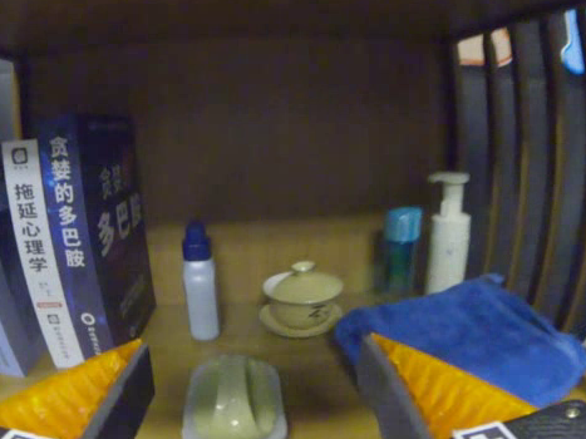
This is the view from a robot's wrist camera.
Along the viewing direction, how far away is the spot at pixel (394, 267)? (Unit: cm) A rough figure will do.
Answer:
45 centimetres
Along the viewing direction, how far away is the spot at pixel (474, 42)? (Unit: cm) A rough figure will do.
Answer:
42 centimetres
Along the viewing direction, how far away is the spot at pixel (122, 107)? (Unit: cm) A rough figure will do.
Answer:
43 centimetres
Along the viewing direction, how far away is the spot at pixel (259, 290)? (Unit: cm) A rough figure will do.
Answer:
51 centimetres
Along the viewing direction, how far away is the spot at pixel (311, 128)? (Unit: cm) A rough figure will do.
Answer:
48 centimetres
